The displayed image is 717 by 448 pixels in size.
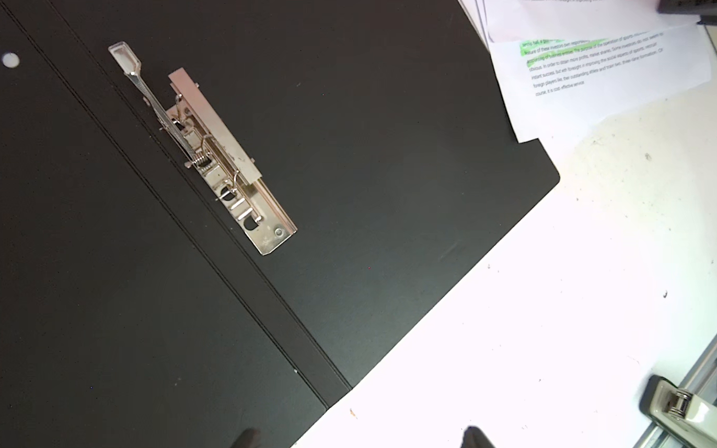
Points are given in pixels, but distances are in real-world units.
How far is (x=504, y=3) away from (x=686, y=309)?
318 millimetres

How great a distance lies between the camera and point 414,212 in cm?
26.3

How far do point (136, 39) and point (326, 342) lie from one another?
213 millimetres

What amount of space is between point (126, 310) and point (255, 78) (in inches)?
6.23

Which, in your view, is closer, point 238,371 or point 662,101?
point 238,371

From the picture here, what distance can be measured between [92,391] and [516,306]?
0.298 meters

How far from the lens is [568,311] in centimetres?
29.8

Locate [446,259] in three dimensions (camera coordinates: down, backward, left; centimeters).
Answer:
(2.6, -26.8, -6.7)

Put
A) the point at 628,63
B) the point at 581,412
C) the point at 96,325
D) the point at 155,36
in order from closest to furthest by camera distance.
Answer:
the point at 96,325
the point at 155,36
the point at 581,412
the point at 628,63

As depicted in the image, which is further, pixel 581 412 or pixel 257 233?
pixel 581 412

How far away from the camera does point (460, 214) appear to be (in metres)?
0.274

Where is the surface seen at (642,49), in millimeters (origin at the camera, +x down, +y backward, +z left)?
(-149, -339, -262)

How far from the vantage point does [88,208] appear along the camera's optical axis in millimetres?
205

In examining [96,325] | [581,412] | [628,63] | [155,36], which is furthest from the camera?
[628,63]

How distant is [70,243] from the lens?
0.201 m

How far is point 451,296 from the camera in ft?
0.877

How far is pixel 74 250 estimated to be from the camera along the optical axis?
0.659ft

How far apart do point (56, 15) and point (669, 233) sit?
50.0 centimetres

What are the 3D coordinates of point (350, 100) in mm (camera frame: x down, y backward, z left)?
(-80, -256, 6)

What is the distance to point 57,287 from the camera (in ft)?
0.646

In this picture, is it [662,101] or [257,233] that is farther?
[662,101]

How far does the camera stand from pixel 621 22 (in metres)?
0.334

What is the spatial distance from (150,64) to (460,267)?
0.802 feet
